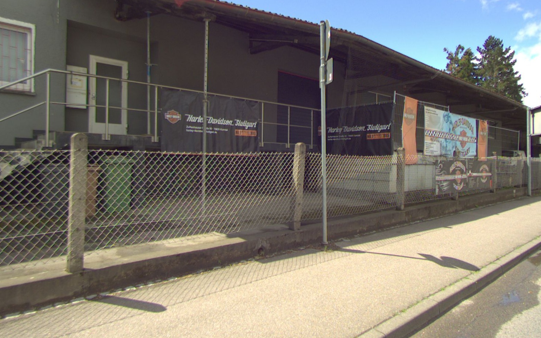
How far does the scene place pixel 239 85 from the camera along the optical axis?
1115 cm

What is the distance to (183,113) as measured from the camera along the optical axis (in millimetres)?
8049

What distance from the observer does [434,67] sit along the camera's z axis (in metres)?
11.8

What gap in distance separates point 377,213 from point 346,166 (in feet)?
11.8

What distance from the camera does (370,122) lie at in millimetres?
9811

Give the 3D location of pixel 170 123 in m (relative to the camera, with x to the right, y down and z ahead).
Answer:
(-2.17, -0.96, 7.84)

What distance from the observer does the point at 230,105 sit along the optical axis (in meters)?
8.92

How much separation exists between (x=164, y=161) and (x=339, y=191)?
5.01 meters

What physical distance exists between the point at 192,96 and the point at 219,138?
114 cm

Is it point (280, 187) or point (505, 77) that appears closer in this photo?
point (280, 187)

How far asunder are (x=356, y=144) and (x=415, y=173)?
185cm

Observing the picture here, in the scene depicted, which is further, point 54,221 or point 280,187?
point 280,187

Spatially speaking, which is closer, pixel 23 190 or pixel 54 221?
pixel 23 190

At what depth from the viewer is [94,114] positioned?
10.3 meters

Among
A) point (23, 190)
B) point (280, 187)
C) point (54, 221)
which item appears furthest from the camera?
point (280, 187)

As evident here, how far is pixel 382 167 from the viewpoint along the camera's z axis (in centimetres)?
965

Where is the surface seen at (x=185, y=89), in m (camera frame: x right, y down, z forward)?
(-1.91, -1.72, 8.13)

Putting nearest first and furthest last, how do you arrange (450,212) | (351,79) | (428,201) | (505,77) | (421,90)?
(450,212), (428,201), (351,79), (421,90), (505,77)

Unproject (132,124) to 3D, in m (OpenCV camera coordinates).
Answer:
(-3.61, -1.13, 9.49)

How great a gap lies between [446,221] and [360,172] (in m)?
2.78

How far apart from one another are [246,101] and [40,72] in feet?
15.0

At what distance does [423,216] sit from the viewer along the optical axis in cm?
812

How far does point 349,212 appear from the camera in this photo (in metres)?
7.43
